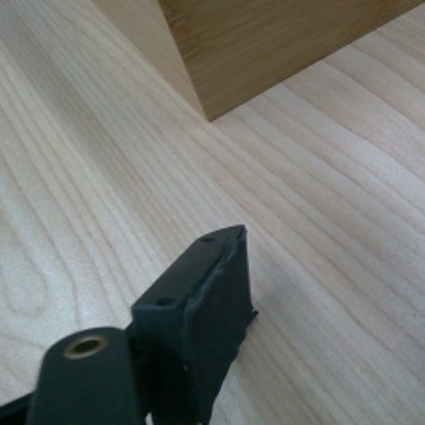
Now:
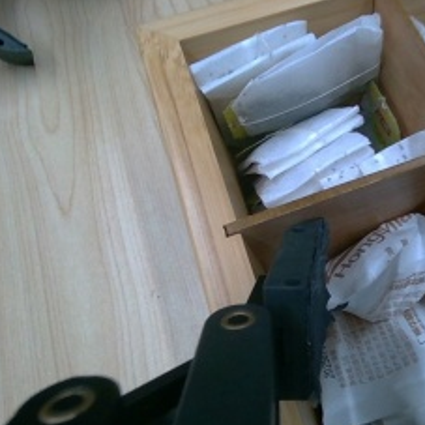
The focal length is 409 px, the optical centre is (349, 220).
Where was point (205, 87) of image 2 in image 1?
out of view
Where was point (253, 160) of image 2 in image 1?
out of view
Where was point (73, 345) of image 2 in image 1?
out of view
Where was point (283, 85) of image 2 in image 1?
out of view
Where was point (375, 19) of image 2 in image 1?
out of view
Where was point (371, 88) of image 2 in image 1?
out of view
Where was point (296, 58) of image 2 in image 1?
out of view
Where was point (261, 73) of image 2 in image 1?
out of view
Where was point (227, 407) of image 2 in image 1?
on the gripper
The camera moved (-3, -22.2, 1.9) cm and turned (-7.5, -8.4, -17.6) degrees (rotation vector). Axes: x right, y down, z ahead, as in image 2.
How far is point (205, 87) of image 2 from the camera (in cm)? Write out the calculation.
Same point in image 1: out of view, so can't triangulate
Depth ≈ 12.5 cm
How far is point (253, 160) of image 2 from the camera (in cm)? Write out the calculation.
Same point in image 1: out of view, so can't triangulate
Depth ≈ 13.8 cm
